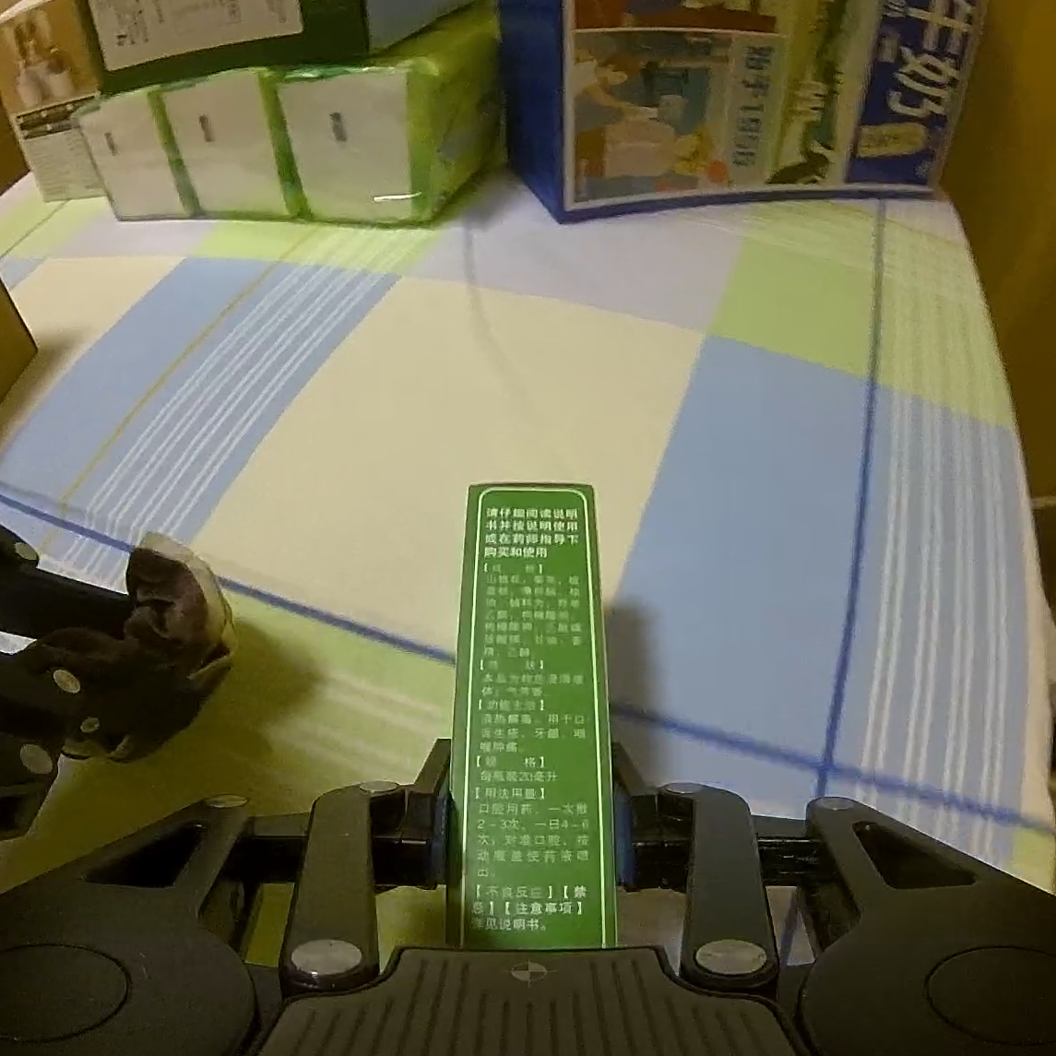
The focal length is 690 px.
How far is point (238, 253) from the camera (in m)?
0.328
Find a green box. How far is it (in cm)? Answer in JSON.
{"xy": [531, 876], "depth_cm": 10.5}
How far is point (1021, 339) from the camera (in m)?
0.462
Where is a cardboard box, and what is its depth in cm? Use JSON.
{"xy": [311, 18], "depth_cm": 23.3}
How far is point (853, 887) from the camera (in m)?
0.066
